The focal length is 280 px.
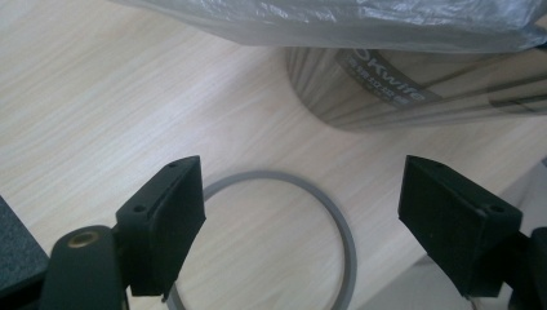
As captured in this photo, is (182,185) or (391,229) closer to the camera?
(182,185)

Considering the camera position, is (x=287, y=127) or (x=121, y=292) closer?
(x=121, y=292)

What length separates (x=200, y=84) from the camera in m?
0.313

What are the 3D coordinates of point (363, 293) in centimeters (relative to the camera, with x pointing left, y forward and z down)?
(-10.5, 32.0, 16.1)

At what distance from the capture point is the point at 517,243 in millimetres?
64

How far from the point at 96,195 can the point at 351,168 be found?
0.937 feet

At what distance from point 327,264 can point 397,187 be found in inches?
4.76

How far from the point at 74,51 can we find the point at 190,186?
1.027ft

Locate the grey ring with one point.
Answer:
(336, 213)

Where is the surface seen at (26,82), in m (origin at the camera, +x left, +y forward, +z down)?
(0.266, 0.300, -0.078)

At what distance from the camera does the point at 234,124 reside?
315 millimetres

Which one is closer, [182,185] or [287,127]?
[182,185]

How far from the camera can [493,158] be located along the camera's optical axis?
0.334 meters

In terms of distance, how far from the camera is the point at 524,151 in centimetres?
33.7

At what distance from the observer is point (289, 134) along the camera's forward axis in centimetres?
31.9

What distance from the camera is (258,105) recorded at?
317 mm

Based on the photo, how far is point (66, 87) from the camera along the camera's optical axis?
11.90 inches

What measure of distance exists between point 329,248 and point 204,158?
0.575 feet
